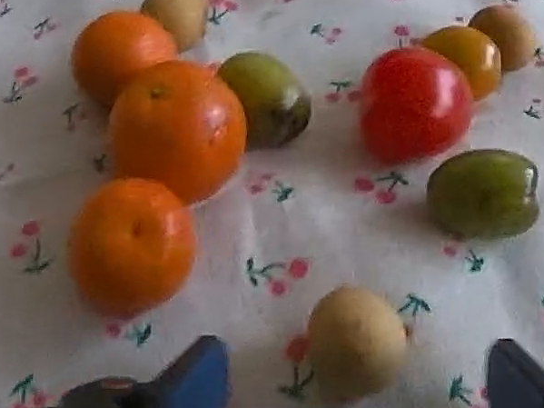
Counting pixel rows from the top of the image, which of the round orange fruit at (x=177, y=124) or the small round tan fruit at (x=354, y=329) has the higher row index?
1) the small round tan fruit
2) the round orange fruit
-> 1
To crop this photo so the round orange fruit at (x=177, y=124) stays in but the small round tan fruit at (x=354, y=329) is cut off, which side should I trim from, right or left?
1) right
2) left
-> 1
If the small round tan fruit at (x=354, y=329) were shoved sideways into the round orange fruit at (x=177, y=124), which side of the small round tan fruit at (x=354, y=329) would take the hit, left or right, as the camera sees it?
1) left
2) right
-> 1
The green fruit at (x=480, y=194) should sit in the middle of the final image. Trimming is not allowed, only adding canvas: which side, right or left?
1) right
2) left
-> 1
